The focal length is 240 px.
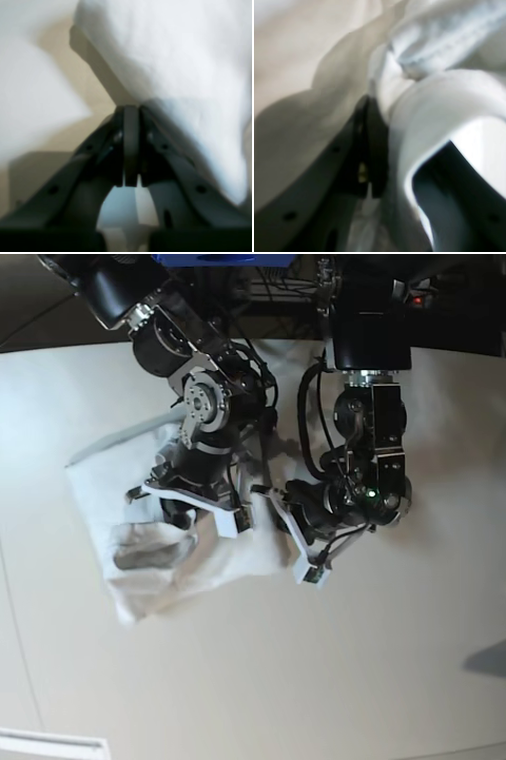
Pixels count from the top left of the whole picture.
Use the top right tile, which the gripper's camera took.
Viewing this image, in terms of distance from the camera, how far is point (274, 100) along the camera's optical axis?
12.7 centimetres

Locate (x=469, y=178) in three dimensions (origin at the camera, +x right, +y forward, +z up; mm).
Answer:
(27, 69, -16)

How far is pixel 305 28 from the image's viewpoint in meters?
0.142

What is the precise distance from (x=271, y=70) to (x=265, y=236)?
0.098 metres

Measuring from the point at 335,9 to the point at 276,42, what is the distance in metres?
0.048

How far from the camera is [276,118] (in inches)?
4.89

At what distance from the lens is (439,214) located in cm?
7.3

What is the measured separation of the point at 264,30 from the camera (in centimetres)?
12.7

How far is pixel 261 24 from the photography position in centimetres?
12.7

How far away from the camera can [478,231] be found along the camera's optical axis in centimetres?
5.4

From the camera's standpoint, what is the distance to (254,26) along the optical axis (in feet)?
0.409

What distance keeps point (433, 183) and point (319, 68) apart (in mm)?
97

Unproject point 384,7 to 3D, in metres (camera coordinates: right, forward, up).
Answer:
(0.004, 0.180, 0.089)

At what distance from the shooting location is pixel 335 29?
6.07 inches

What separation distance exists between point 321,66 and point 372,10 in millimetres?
65

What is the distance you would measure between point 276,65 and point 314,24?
3.6cm

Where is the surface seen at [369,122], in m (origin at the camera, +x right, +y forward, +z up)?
(-0.004, 0.099, 0.001)

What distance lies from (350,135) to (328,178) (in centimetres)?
2.4
